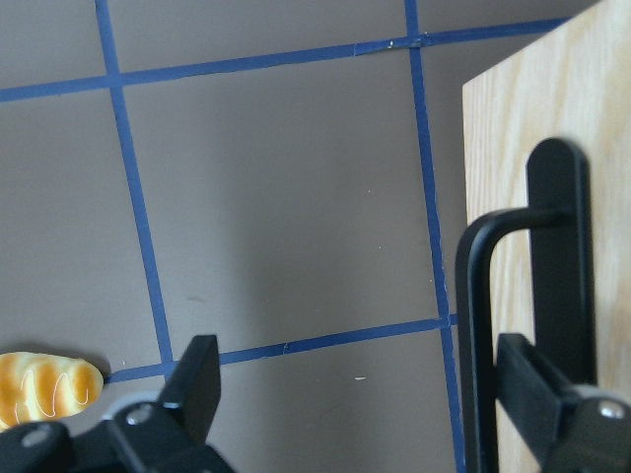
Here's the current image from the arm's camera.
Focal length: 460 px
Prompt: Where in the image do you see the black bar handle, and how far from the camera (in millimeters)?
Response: <476, 324>, 143 mm

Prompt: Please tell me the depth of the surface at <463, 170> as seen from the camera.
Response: 387 mm

